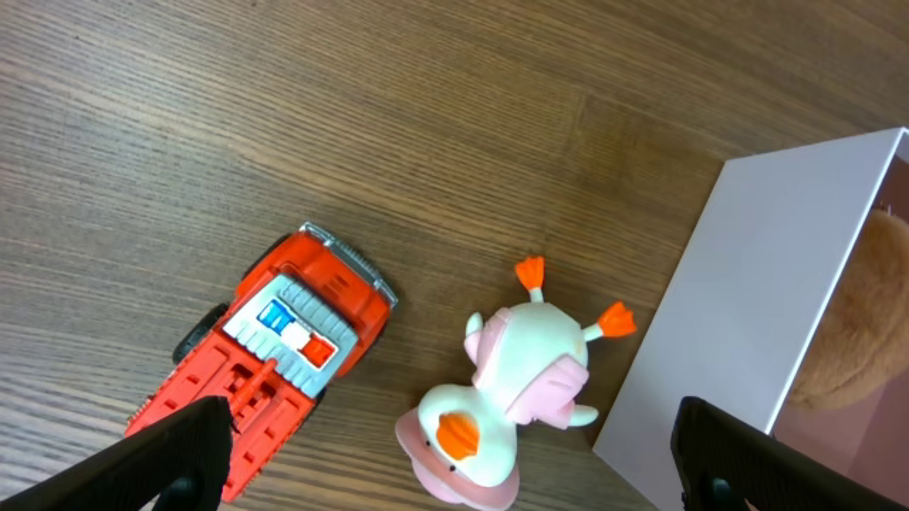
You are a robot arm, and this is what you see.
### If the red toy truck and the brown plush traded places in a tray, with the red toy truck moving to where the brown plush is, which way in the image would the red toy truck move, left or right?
right

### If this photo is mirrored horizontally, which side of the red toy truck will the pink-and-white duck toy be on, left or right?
left

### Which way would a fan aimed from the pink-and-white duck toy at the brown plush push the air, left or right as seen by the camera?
right

